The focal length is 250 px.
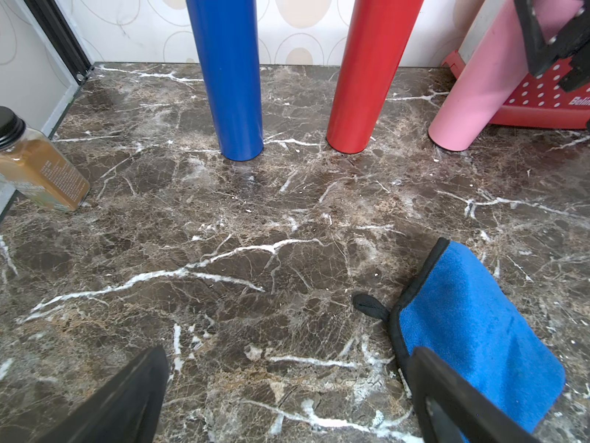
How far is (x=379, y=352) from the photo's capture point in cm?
24.2

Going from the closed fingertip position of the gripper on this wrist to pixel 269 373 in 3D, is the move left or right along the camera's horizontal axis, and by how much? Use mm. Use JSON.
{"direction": "left", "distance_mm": 20}

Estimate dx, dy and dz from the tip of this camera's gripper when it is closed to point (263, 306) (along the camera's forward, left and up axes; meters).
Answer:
(0.159, 0.029, -0.031)

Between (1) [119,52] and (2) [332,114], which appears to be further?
(1) [119,52]

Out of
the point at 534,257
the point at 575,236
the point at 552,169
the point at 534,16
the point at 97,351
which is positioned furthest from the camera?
the point at 552,169

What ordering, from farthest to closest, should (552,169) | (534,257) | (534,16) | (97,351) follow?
(552,169) → (534,257) → (534,16) → (97,351)

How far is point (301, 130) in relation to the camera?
0.39m

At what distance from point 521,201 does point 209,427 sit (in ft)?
1.47

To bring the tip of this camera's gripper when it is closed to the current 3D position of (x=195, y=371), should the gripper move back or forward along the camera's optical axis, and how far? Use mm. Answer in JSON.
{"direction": "forward", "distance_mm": 125}

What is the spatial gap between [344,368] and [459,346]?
97 mm

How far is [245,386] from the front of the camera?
0.22m

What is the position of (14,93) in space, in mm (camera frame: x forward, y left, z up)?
(365, 434, 186)

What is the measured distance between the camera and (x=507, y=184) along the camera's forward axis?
366 millimetres

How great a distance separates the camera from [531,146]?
0.41 metres

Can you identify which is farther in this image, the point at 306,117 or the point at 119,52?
the point at 119,52

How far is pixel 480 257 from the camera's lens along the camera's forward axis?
0.30m

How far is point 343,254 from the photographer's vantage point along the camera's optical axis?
291 mm

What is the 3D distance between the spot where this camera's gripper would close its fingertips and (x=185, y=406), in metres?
0.17

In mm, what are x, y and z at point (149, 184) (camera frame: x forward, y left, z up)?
(319, 193, 46)

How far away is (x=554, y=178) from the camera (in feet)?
1.24

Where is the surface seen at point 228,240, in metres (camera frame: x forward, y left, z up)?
(0.288, 0.079, -0.020)

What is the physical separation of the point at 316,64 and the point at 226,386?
0.56m

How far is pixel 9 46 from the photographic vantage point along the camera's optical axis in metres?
0.36

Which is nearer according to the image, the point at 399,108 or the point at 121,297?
the point at 121,297

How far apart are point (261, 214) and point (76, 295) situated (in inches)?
8.16

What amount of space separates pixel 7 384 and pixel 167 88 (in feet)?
1.35

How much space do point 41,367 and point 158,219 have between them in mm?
161
